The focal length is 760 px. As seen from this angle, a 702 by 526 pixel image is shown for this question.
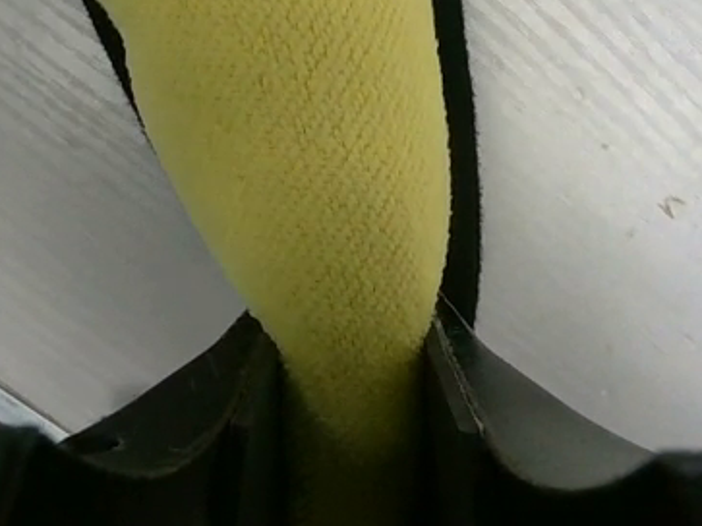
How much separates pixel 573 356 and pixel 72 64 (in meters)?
0.12

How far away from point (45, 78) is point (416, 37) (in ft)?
0.25

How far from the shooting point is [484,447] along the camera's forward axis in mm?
70

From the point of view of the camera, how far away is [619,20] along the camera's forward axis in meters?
0.14

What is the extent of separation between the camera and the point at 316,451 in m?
0.12

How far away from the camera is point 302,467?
11.6 centimetres

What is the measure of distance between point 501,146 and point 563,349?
0.04 m

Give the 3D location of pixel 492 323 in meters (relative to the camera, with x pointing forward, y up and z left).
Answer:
(0.156, -0.012, -0.029)

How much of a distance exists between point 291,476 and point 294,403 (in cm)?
1.2

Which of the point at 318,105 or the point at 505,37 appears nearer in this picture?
the point at 318,105

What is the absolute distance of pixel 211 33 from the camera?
105mm

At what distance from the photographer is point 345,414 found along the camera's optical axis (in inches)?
4.47

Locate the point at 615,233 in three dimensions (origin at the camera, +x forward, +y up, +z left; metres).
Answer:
(0.150, 0.006, -0.053)

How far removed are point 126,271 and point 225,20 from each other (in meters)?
0.07

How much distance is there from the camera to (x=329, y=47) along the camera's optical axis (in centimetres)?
10.4

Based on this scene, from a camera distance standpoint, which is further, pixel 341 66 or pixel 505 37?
pixel 505 37

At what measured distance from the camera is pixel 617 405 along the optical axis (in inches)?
6.29

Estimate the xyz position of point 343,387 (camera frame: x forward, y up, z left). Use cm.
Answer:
(11.3, -1.8, 0.1)

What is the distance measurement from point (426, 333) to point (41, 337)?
85 millimetres

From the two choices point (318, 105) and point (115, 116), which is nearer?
point (318, 105)

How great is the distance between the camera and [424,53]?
0.370 feet
